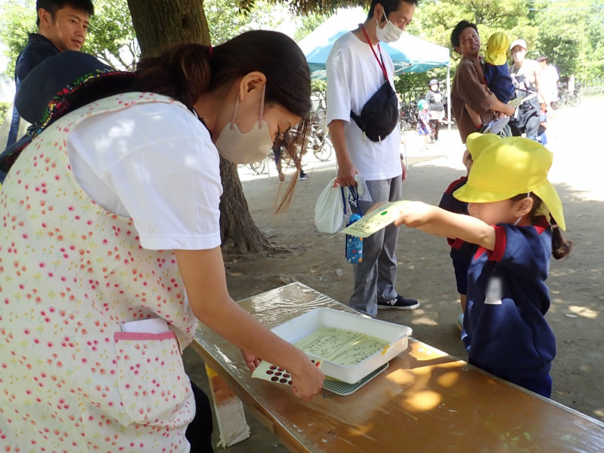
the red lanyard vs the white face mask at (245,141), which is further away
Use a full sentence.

Comparing the red lanyard with the white face mask at (245,141), the object at greater depth is the red lanyard.

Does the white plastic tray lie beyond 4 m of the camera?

No

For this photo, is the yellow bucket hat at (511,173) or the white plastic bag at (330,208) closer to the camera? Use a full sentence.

Of the yellow bucket hat at (511,173) and the white plastic bag at (330,208), nearest the camera position is the yellow bucket hat.

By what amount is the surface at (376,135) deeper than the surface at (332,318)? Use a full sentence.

The depth offset of the surface at (376,135) relative to the surface at (332,318) is 0.63 m.

